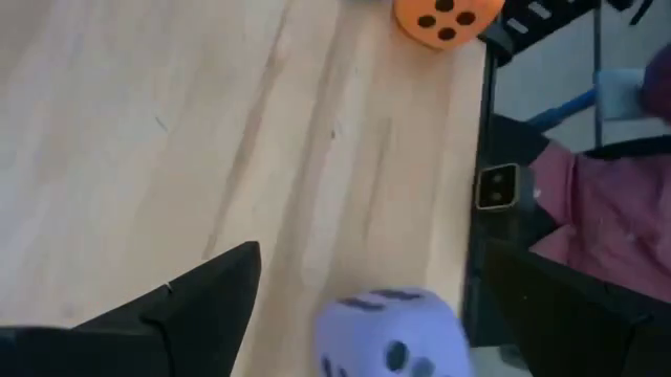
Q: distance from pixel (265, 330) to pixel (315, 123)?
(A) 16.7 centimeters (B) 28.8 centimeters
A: (A)
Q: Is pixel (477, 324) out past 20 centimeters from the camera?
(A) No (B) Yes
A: (B)
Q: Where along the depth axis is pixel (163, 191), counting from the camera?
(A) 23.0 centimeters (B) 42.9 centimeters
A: (A)
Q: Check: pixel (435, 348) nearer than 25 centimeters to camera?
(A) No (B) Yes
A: (B)
